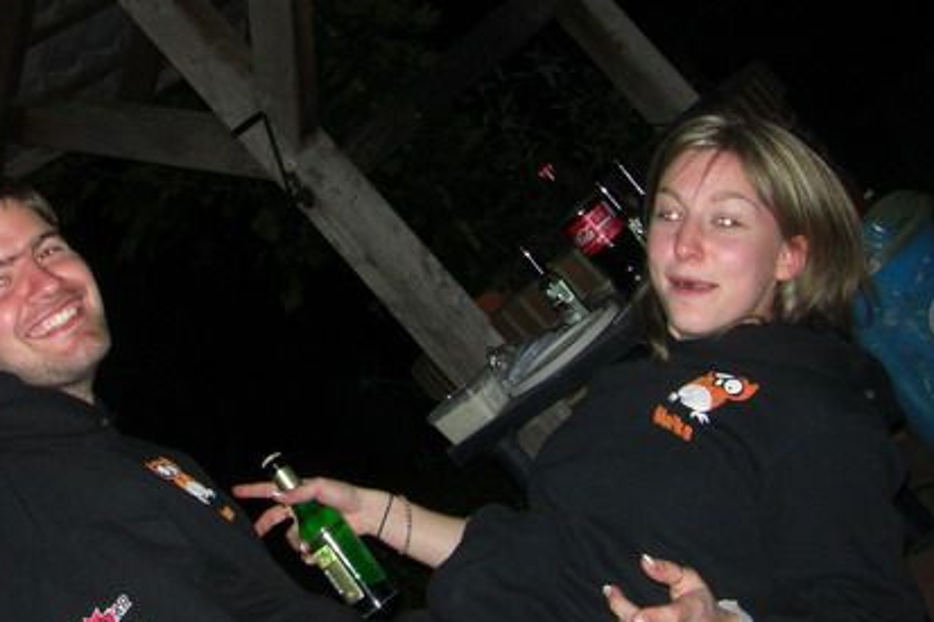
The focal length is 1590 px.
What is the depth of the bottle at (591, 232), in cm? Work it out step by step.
Opposite edges: (556, 166), (616, 290)
True size ≈ 29.5 cm
Apparent size = sqrt((616 - 556)^2 + (290 - 166)^2) = 138 px
Distance = focal length * true size / apparent size = 1590 * 29.5 / 138 = 339.9 cm
